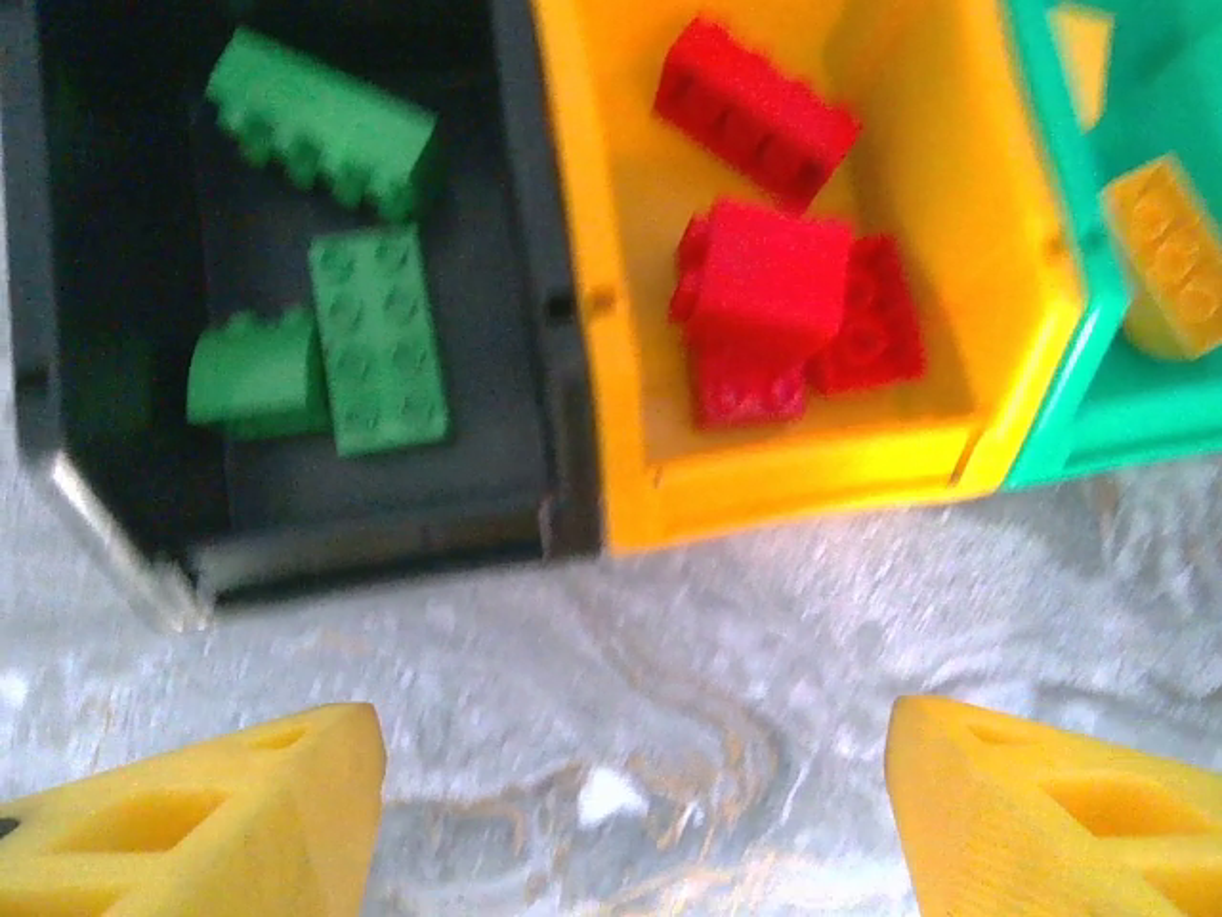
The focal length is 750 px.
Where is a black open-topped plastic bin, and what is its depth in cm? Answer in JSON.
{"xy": [146, 237], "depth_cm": 20.1}
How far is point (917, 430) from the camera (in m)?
0.207
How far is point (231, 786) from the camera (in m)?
0.069
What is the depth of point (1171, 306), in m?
0.247
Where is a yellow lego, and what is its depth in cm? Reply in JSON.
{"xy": [1169, 237], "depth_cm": 25.2}
